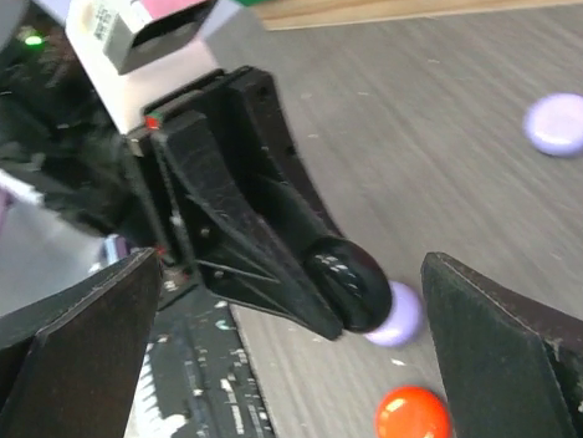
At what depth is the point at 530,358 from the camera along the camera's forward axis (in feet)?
0.267

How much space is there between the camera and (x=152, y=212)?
0.781ft

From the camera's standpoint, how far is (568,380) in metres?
0.070

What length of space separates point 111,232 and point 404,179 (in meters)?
0.274

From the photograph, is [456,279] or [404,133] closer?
[456,279]

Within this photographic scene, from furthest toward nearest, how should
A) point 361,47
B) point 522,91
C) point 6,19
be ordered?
point 361,47 → point 522,91 → point 6,19

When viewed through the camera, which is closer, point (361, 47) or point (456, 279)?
point (456, 279)

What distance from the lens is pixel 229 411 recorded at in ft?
1.382

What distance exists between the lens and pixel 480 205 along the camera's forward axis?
0.378 metres

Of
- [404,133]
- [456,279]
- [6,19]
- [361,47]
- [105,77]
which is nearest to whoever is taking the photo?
[456,279]

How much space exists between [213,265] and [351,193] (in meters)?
0.223

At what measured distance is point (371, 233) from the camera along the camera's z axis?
1.374 feet

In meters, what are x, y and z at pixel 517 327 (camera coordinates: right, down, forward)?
(0.040, 0.019, 0.086)

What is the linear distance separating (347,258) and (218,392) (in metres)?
0.272

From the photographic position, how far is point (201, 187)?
20.9cm

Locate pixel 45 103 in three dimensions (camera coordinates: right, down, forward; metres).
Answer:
(-0.123, -0.057, 0.242)

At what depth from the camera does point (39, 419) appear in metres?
0.082

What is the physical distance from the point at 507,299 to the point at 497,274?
272 mm

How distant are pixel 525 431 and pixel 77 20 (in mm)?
201

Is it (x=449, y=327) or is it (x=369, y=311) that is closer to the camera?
(x=449, y=327)

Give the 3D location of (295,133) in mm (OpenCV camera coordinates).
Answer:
(4, -89, 510)

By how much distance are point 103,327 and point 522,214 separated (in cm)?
33.0

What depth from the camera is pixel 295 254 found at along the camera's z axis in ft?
0.766
